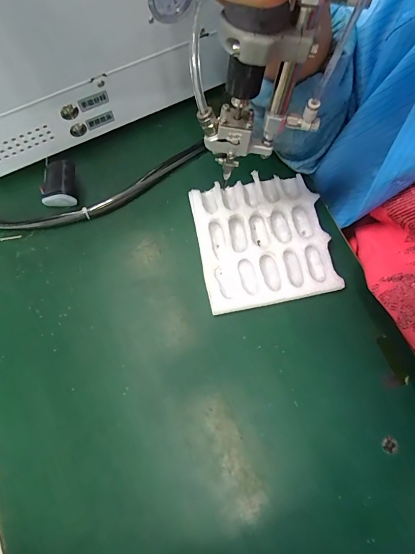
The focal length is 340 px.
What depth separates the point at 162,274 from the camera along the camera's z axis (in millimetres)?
351

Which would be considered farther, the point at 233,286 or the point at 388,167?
the point at 233,286

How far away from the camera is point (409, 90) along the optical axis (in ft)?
0.828

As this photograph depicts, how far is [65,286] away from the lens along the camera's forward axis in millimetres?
347

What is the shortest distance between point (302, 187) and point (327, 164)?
34 mm

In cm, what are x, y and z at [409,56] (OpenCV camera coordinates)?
(15.2, -16.6, 25.8)

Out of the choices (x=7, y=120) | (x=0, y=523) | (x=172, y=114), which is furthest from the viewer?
(x=172, y=114)

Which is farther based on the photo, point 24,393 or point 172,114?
point 172,114

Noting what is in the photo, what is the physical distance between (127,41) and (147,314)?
0.248 meters

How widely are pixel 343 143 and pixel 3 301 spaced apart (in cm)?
35.7

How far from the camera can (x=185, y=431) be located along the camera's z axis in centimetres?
30.7

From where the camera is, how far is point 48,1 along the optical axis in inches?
9.61

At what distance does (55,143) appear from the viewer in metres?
0.363

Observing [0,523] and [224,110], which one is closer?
[224,110]

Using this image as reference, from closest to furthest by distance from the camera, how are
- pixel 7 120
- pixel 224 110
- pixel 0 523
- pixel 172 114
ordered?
pixel 224 110 → pixel 0 523 → pixel 7 120 → pixel 172 114

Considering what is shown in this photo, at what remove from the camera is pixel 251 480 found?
11.82 inches

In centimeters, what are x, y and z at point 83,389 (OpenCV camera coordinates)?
(-11.4, 10.4, 31.6)

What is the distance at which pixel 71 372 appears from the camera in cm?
32.0

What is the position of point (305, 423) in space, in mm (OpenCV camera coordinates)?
(91, 135, 315)

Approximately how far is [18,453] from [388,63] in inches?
17.57

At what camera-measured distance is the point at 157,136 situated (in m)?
0.408

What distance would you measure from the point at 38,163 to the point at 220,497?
0.377m

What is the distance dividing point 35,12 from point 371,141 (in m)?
0.280
